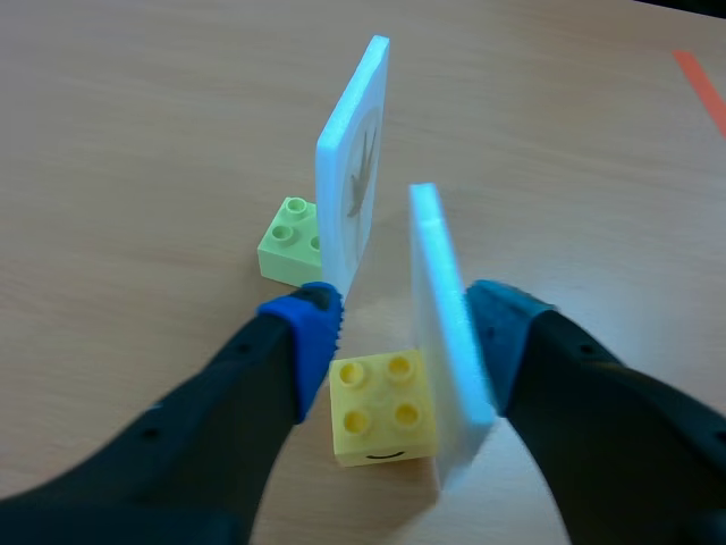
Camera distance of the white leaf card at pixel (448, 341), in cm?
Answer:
9 centimetres
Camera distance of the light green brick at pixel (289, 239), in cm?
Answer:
17 centimetres
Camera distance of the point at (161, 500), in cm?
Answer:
7 centimetres
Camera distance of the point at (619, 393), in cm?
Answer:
8 centimetres
